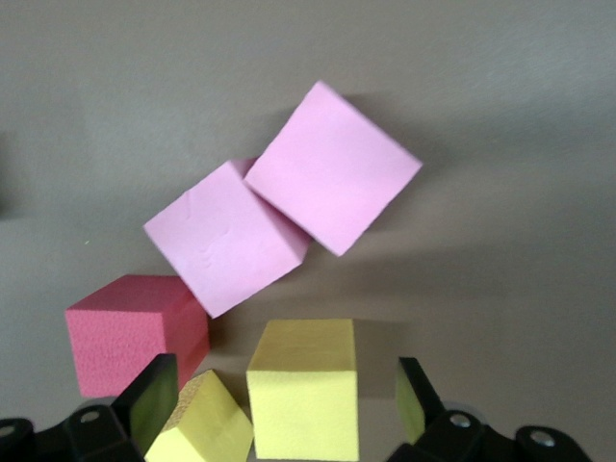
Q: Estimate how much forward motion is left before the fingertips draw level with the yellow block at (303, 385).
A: 1.5 in
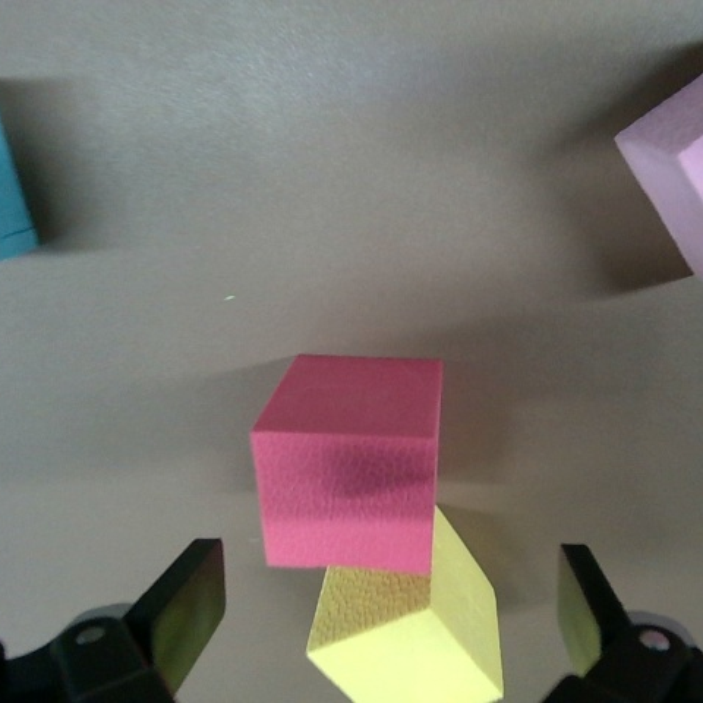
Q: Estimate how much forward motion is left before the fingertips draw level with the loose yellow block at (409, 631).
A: 2.0 in
